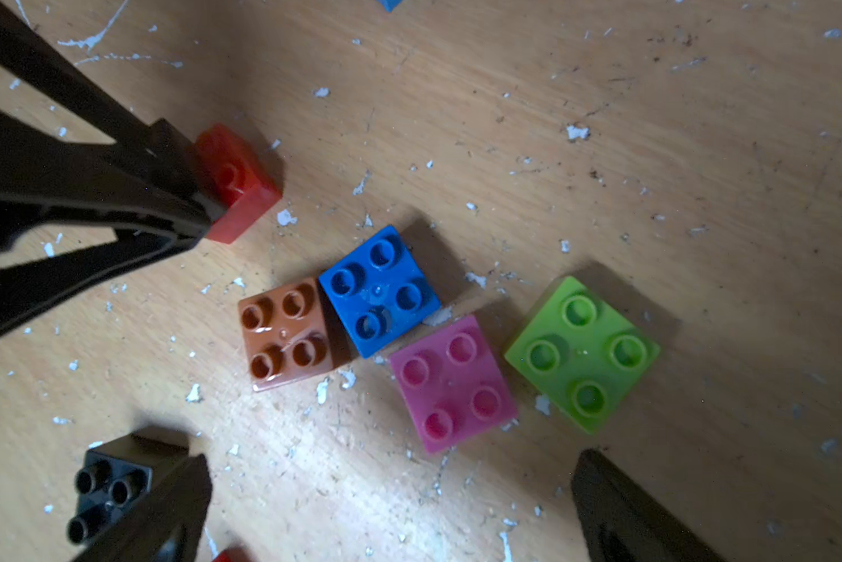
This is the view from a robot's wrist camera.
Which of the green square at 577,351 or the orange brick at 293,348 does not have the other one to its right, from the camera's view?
The green square
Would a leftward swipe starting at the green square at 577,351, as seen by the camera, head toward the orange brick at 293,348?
Yes
